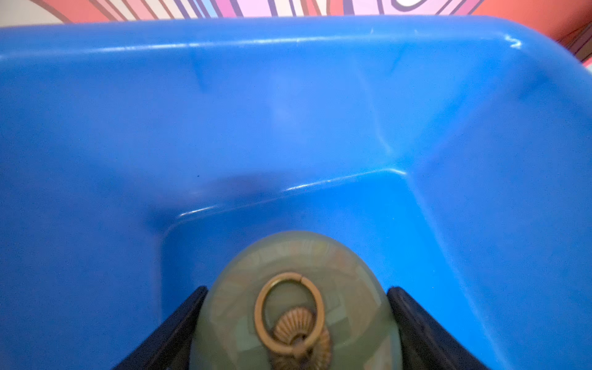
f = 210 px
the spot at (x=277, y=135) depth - 141 mm.
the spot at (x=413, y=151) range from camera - 200 mm.
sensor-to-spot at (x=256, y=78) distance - 105 mm.
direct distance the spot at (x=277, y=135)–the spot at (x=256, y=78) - 41 mm.
